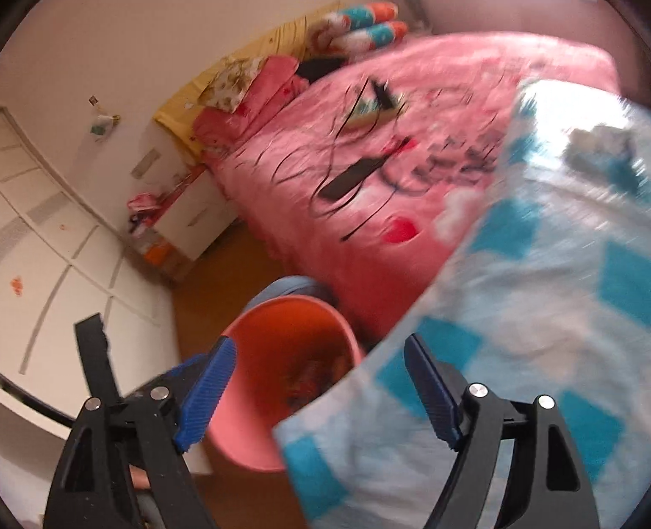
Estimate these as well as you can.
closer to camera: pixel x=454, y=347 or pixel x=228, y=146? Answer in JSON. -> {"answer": "pixel x=454, y=347"}
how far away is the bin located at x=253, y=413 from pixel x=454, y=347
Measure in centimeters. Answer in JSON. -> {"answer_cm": 31.5}
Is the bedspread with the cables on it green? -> No, it's pink.
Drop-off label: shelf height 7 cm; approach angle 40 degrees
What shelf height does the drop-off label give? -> The label gives a shelf height of 7 cm.
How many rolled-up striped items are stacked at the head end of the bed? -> There are two rolled-up striped items.
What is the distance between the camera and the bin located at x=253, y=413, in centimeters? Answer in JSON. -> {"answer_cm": 32.6}
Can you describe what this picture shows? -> A bedroom with a pink-covered bed holding tangled black cables, an open bucket on the floor, a blue and white checked cover in front, and black gripper jaws with blue pads at the bottom.
